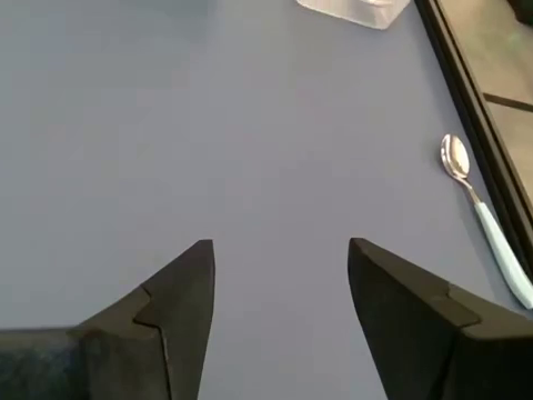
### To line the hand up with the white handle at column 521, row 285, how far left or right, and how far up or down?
Right 20.1 cm / down 9.9 cm

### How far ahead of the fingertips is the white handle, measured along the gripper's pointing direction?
Approximately 13.7 cm

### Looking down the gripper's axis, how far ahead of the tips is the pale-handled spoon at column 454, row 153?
Approximately 22.7 cm

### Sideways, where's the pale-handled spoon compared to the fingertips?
Right 18.3 cm

